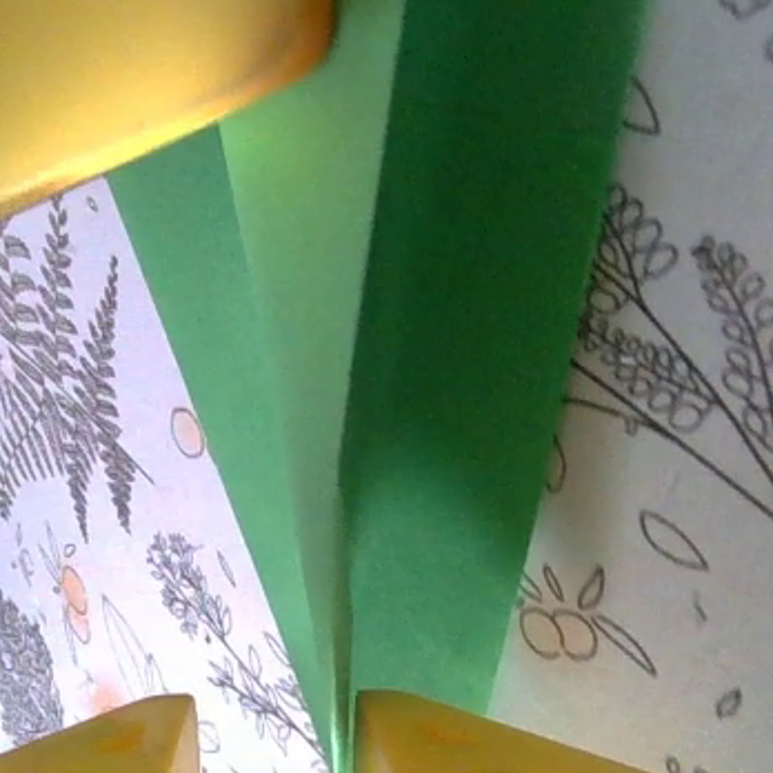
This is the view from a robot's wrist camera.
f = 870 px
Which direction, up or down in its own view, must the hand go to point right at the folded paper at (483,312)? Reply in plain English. Up, as the camera sees it.
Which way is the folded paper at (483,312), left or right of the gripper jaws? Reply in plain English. The folded paper at (483,312)? right.
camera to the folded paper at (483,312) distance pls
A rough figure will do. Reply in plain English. It's roughly 82 millimetres from the lens.
